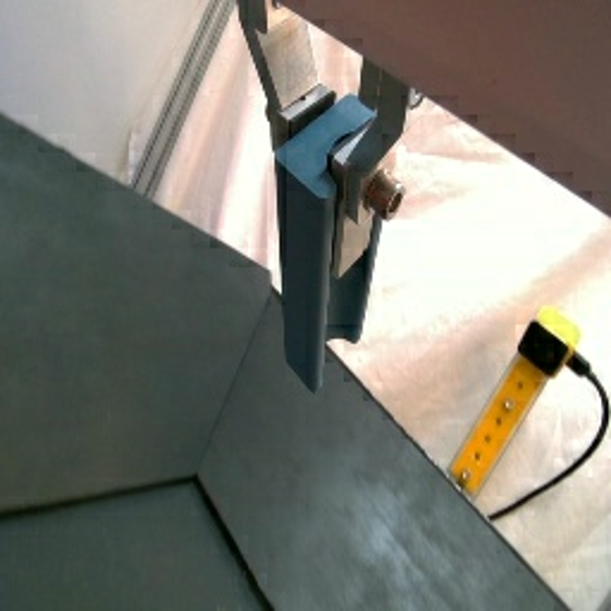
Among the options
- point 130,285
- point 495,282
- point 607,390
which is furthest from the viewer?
point 495,282

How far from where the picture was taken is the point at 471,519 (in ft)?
1.238

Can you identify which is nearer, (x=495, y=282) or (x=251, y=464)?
(x=251, y=464)

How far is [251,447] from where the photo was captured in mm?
407

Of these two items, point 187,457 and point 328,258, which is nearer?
point 328,258

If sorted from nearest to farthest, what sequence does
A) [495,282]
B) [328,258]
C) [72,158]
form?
[328,258] < [72,158] < [495,282]

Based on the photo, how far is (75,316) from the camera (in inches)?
11.60

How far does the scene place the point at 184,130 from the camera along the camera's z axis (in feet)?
2.723

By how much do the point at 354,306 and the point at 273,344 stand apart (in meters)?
0.327

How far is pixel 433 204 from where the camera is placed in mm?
670

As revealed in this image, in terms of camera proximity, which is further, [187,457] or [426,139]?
[426,139]

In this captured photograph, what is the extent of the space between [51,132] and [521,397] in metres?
0.825

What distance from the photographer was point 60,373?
0.281 meters

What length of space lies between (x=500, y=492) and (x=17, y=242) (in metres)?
0.536

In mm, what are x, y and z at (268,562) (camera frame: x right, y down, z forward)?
(-28, 177, 344)

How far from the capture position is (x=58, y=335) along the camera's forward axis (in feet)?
0.927

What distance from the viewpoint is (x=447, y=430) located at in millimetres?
496

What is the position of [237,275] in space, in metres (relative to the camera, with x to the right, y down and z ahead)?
(-0.078, -0.031, 0.477)

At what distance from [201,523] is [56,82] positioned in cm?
64.8

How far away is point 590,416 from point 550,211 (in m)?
0.262

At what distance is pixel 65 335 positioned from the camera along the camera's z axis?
0.287 metres

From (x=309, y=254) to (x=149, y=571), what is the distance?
0.261 meters

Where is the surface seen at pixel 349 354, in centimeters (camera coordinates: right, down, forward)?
(8.2, 5.5, 59.7)
